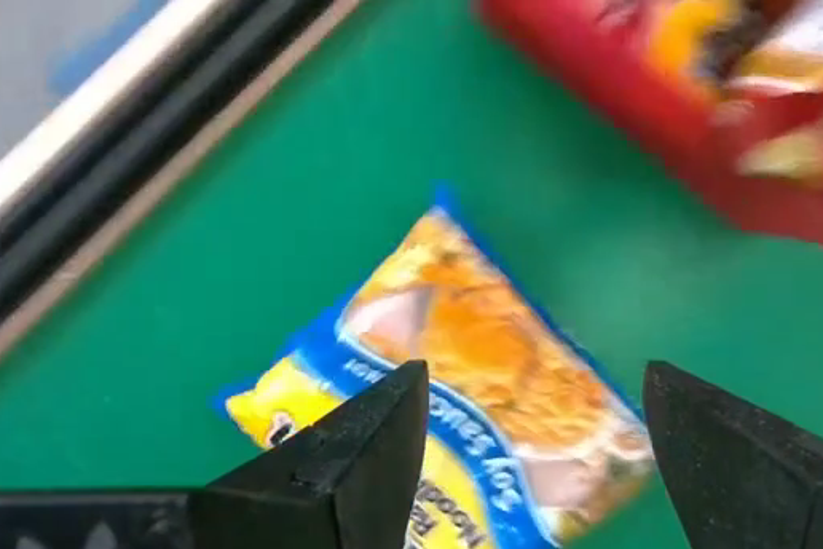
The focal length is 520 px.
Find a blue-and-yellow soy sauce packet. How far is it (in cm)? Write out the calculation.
Position in the image: (456, 383)
Opposite edges: (338, 303), (572, 541)
Span in the image = √((572 - 338)² + (541 - 303)²) = 334 px
True span ≈ 12.1 cm
Depth = focal length · true span / span in the image = 520 · 12.1 / 334 = 18.8 cm
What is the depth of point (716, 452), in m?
0.078
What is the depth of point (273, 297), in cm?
20.4
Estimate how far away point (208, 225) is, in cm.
20.1
